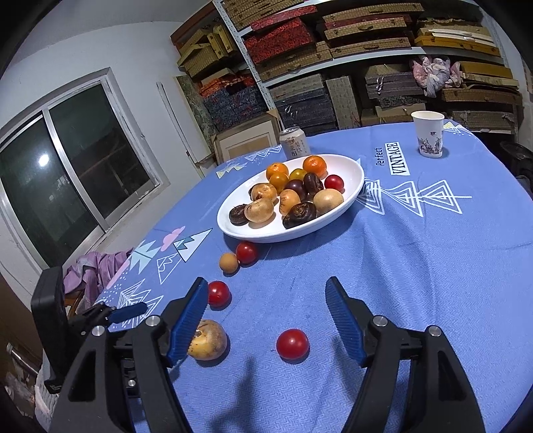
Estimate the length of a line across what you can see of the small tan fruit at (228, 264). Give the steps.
Physical size ≈ 3.2 cm
Opposite edges: (223, 253), (234, 274)
Apparent size = √((234 - 223)² + (274 - 253)²) = 24 px
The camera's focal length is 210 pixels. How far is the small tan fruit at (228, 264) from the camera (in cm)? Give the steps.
Depth = focal length × physical size / apparent size = 210 × 3.2 / 24 = 28.0 cm
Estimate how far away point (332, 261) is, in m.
0.225
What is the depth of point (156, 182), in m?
1.428
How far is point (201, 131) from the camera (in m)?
1.612
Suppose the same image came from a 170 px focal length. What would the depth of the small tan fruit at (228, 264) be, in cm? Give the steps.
Depth = focal length × physical size / apparent size = 170 × 3.2 / 24 = 22.7 cm
